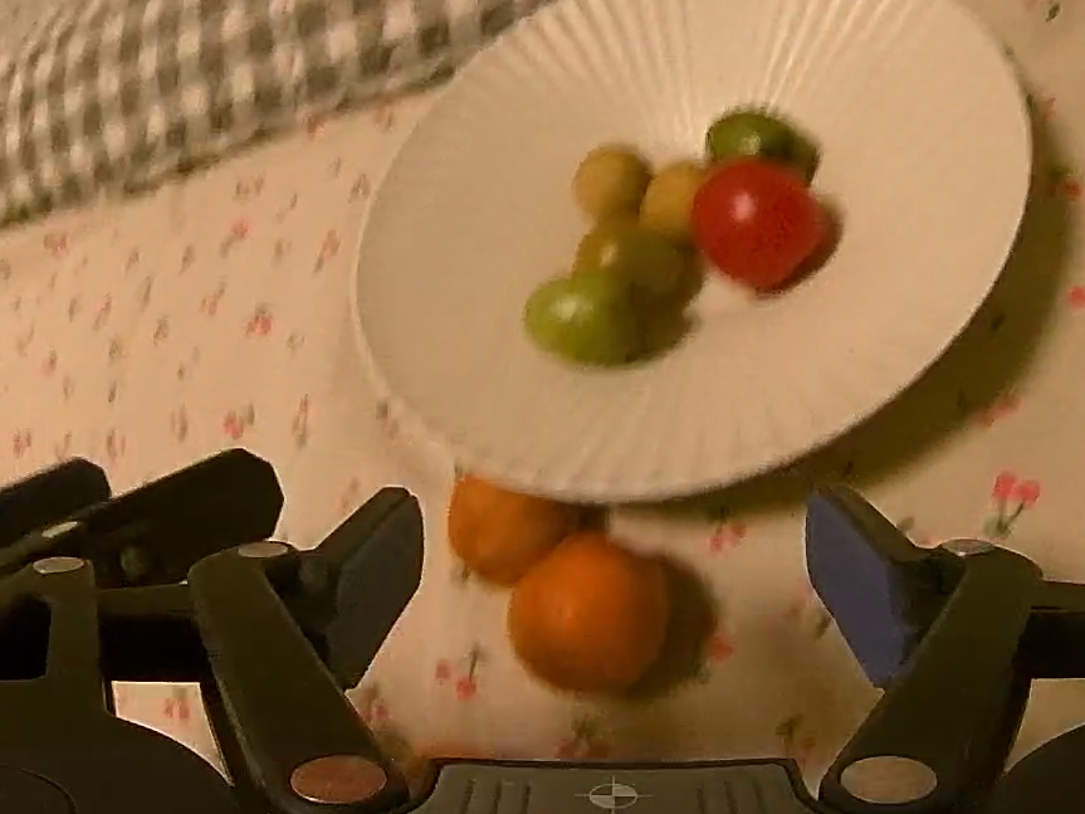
Query: If some code reports x(the red tomato at pixel (757, 224)) < x(the orange at pixel (590, 617)) for this photo, which way across the image, left or right, does its x-axis run?
Result: Left
Query: Sliding a ruler held flat across the picture from its top edge downward, which of the orange at pixel (590, 617) or the red tomato at pixel (757, 224) does the ruler reach first?
Result: The red tomato
Query: To carry something from the orange at pixel (590, 617) over to the red tomato at pixel (757, 224), which direction in the camera image does the arm travel, left or right?
Result: Right
Query: Which of the red tomato at pixel (757, 224) or the orange at pixel (590, 617) leaves more empty space between itself and the bottom of the image?
Result: The red tomato
